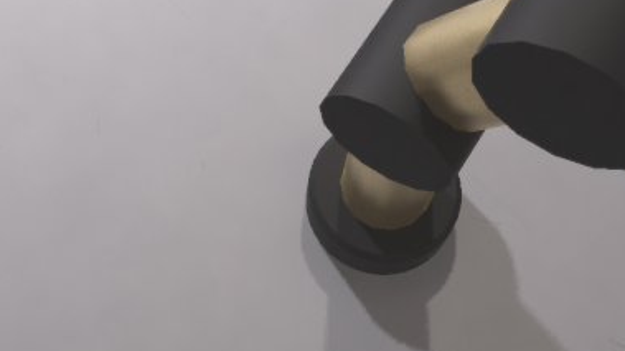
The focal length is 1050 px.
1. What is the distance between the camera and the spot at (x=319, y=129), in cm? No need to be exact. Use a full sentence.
From the viewpoint of this photo, the spot at (x=319, y=129) is 72 cm away.
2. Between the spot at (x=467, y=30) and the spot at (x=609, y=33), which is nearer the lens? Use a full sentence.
Comparing the spot at (x=609, y=33) with the spot at (x=467, y=30), the nearer to the camera is the spot at (x=609, y=33).
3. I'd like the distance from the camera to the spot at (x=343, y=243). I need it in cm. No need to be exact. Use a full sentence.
The spot at (x=343, y=243) lies at roughly 66 cm from the camera.
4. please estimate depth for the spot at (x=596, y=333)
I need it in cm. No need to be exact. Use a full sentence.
The spot at (x=596, y=333) has a depth from the camera of 69 cm.
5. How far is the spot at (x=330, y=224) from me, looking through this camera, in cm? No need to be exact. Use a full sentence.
Along the camera's viewing axis, the spot at (x=330, y=224) is 66 cm out.
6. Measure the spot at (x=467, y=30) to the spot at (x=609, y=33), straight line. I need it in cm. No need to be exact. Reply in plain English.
Straight-line distance, the spot at (x=467, y=30) to the spot at (x=609, y=33): 9 cm.
